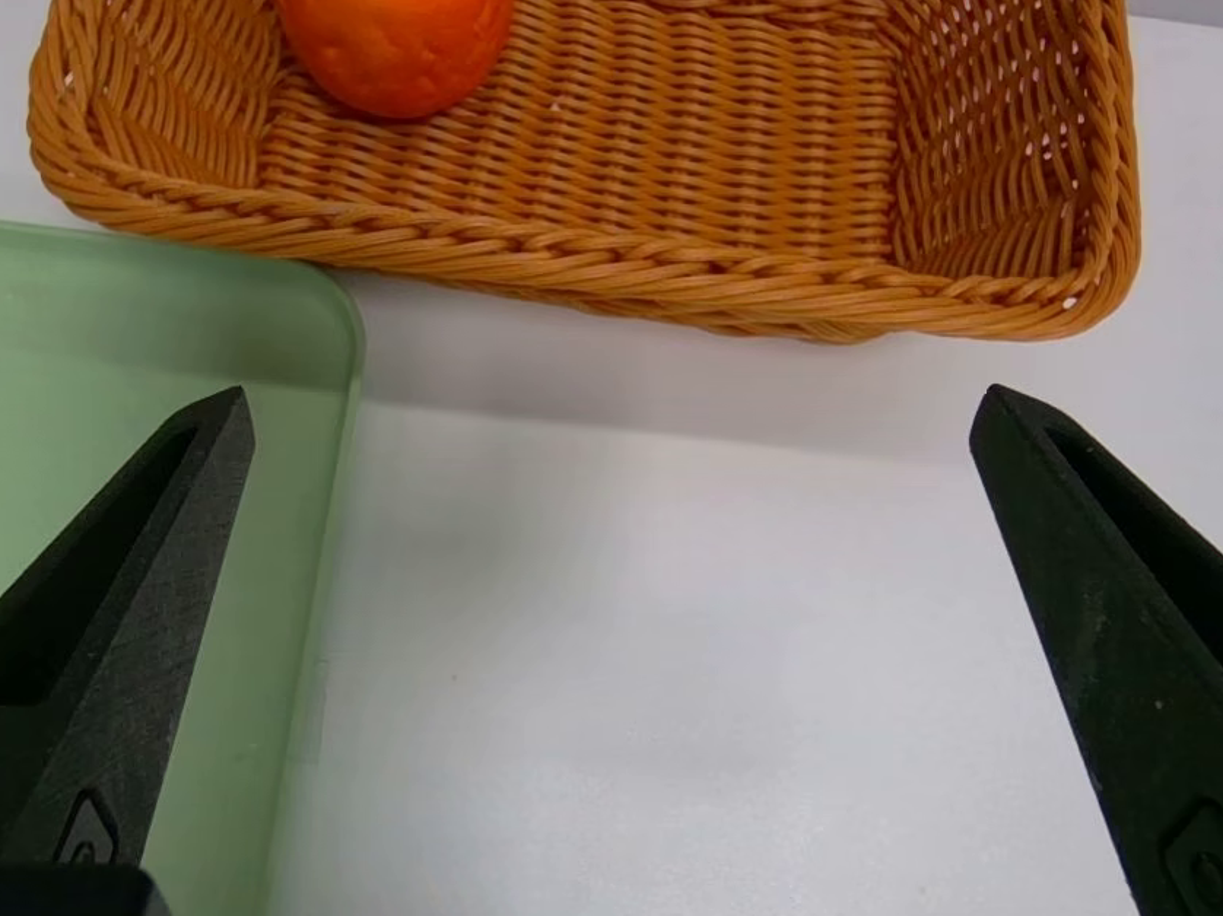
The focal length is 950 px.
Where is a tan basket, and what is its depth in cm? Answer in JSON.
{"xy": [788, 140], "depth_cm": 34.2}
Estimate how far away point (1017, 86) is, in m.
0.295
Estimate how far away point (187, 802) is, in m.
0.276
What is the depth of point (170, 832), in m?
0.273
